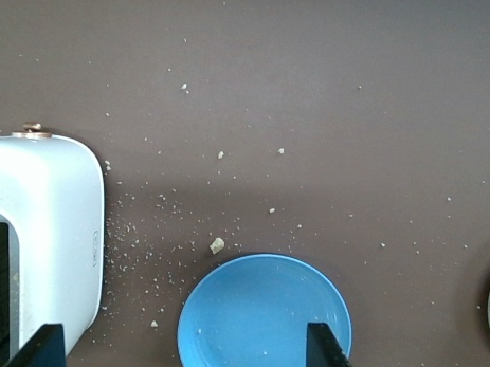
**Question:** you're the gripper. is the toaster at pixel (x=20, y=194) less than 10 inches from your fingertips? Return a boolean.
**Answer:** True

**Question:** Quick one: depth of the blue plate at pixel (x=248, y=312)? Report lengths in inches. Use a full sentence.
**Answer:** The distance from the camera to the blue plate at pixel (x=248, y=312) is 18.8 inches.

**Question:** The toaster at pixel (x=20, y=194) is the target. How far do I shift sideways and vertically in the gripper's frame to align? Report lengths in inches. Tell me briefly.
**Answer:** Go 5.3 inches left and 1.4 inches up.

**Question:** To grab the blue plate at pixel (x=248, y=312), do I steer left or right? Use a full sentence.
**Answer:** Measured against the claw, the blue plate at pixel (x=248, y=312) lies right.

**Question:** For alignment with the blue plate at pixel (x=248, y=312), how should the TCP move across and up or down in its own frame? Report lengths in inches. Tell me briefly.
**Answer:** It's 2.0 inches right and 4.8 inches down.

